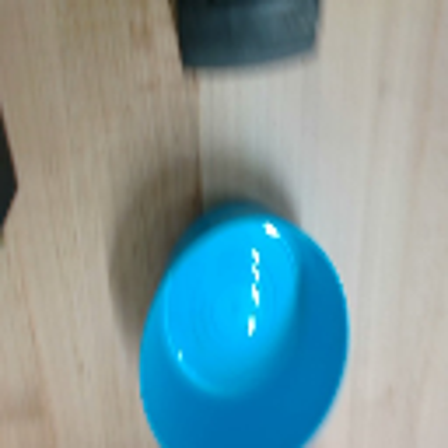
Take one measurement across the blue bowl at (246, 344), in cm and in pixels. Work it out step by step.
Actual size ≈ 11.2 cm
Opposite edges: (148, 325), (344, 325)
Apparent size = 344 - 148 = 196 px
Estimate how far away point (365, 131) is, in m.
0.252
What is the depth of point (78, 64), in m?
0.221
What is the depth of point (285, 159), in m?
0.251
